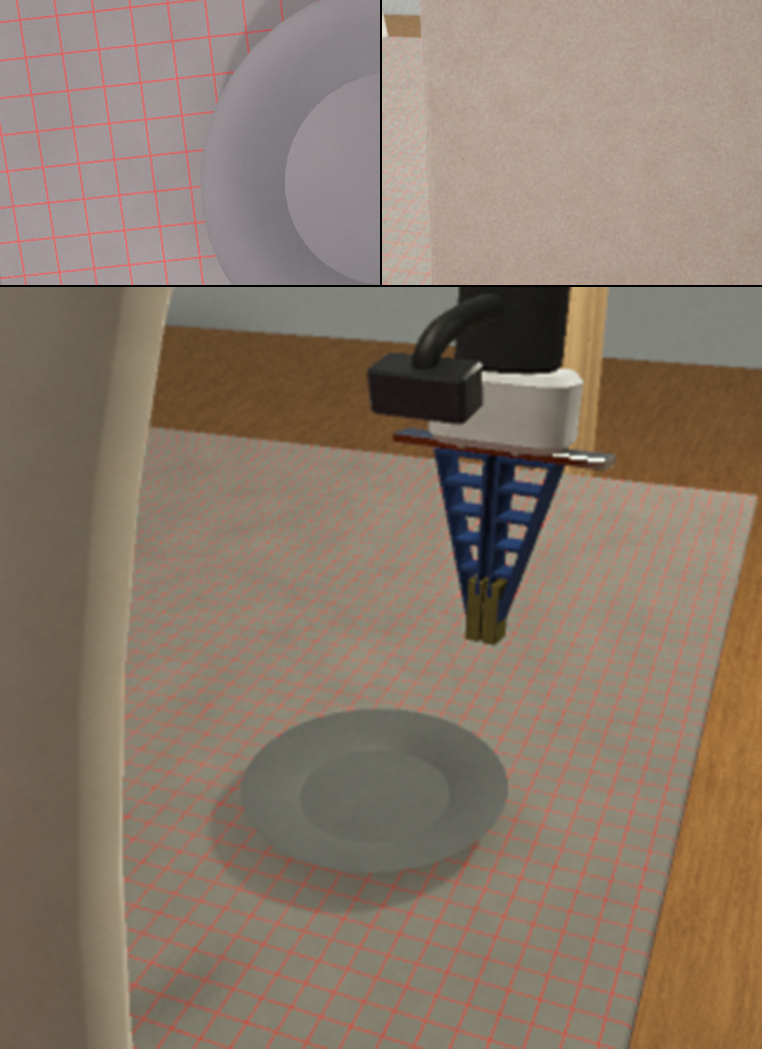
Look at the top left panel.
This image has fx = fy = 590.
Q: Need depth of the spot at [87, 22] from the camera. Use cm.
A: Close to 29.5 centimetres.
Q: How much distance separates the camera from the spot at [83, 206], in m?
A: Depth: 0.303 metres.
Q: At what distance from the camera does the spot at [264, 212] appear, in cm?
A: Looks like 28.2 centimetres.
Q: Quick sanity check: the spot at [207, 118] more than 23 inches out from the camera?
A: no
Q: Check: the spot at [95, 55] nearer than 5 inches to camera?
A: no
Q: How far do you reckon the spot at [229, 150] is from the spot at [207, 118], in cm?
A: roughly 2.2 centimetres
